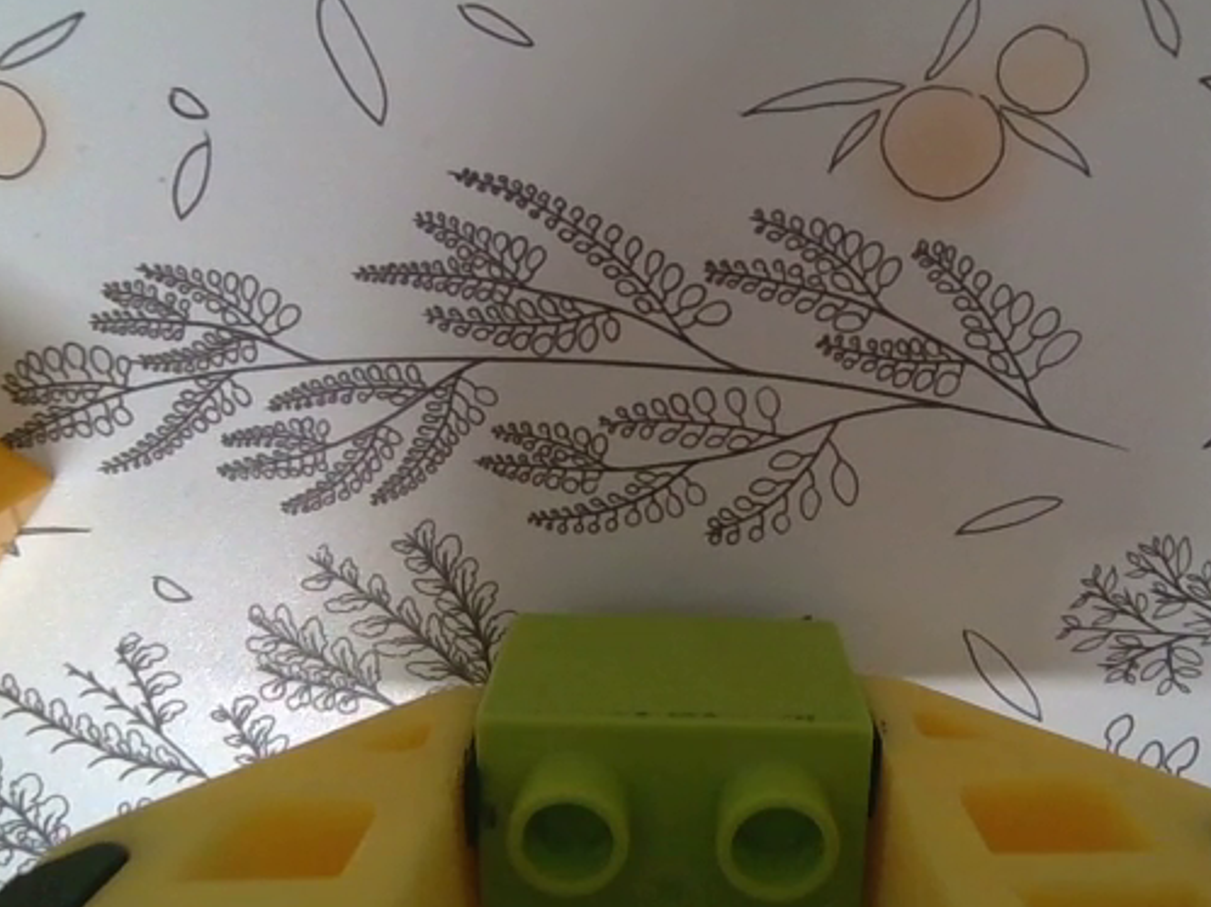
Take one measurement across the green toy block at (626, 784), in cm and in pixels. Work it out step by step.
Actual span ≈ 3.2 cm
Opposite edges: (480, 784), (869, 784)
Span in pixels = 869 − 480 = 389 px
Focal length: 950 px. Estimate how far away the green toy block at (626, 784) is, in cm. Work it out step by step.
Distance = focal length × actual span / span in pixels = 950 × 3.2 / 389 = 7.8 cm
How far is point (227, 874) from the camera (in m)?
0.067
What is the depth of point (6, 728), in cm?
10.4
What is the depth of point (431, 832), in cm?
6.7
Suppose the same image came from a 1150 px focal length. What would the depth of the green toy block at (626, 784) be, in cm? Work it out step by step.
Distance = focal length × actual span / span in pixels = 1150 × 3.2 / 389 = 9.5 cm
